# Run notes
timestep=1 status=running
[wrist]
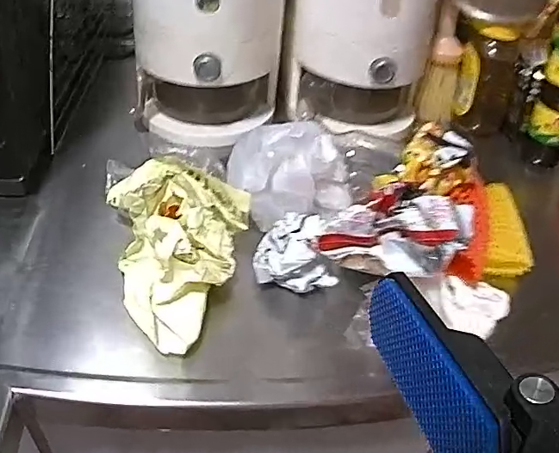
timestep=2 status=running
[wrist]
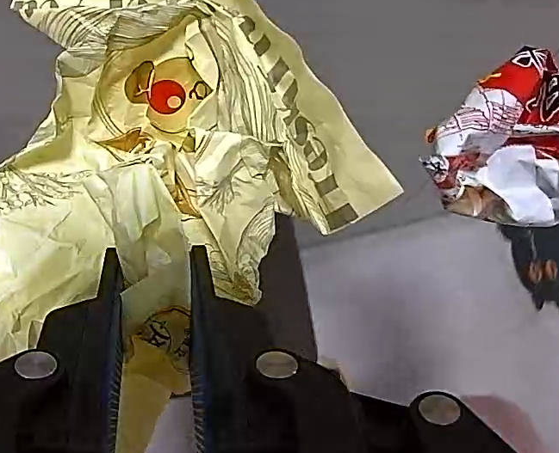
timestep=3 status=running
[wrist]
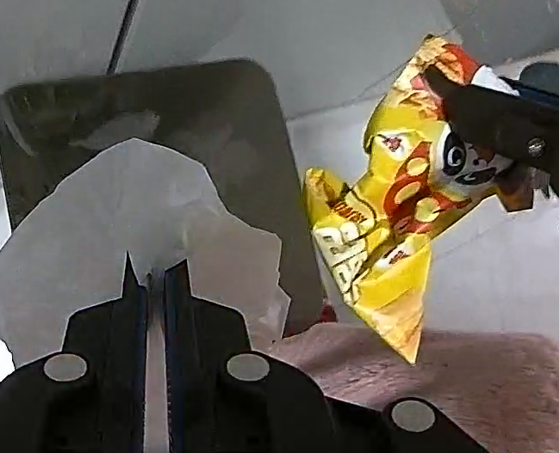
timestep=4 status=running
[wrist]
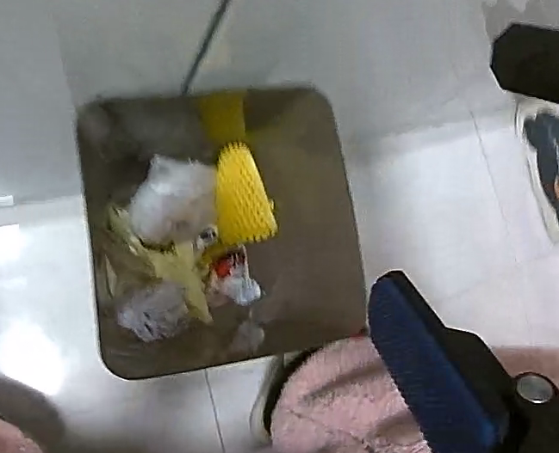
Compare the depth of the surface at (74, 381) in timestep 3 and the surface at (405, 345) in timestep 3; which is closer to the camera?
The surface at (74, 381) in timestep 3
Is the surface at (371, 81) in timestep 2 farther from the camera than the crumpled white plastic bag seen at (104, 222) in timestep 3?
Yes
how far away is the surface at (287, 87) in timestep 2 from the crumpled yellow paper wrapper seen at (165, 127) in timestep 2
~3.4 centimeters
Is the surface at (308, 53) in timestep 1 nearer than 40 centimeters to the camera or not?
No
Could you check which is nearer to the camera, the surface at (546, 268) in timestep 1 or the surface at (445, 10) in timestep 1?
The surface at (546, 268) in timestep 1
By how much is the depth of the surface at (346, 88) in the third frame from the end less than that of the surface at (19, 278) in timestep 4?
19.6 centimeters
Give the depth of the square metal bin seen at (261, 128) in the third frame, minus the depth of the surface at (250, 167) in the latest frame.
-11.6 centimeters
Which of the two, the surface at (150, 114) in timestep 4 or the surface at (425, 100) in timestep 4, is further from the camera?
The surface at (425, 100) in timestep 4
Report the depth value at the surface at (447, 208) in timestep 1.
~33.0 centimeters
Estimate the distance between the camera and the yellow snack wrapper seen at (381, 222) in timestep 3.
~18.0 centimeters
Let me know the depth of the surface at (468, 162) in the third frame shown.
~17.2 centimeters
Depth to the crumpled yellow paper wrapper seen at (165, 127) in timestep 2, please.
~13.5 centimeters
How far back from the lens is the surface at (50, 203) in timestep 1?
~44.8 centimeters
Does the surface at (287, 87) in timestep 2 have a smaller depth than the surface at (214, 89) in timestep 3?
Yes
